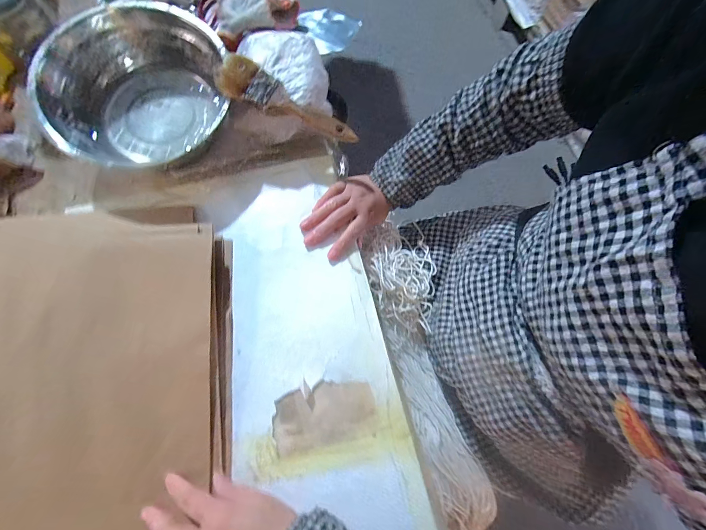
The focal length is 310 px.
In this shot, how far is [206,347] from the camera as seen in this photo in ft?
1.135

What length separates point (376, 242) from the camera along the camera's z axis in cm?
46.8

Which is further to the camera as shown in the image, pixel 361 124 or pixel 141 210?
pixel 361 124

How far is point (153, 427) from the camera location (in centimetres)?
32.4

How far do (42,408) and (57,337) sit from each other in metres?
0.070

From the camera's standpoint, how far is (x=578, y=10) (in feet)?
3.856

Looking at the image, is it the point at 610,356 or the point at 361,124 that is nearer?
the point at 610,356

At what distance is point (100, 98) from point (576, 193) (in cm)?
59.5

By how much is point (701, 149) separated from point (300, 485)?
0.410 m

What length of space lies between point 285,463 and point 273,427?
1.53 inches

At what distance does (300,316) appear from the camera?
1.256 ft

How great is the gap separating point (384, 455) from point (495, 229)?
1.001 feet

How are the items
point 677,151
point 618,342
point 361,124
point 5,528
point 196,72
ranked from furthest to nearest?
point 361,124, point 196,72, point 5,528, point 618,342, point 677,151

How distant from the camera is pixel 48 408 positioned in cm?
31.1

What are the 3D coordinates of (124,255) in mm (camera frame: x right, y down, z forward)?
(-268, -11, 358)

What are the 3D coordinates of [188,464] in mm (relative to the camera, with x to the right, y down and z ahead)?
(-171, 207, 317)

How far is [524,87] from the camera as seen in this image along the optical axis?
0.292 metres

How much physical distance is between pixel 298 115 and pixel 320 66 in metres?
0.098

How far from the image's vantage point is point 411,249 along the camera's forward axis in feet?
1.576

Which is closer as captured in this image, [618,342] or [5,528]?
[618,342]

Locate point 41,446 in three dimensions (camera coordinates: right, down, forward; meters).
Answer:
(-0.311, 0.181, 0.305)

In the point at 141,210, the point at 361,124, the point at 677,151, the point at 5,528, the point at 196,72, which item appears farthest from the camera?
the point at 361,124

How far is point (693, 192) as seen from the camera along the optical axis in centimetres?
15.2
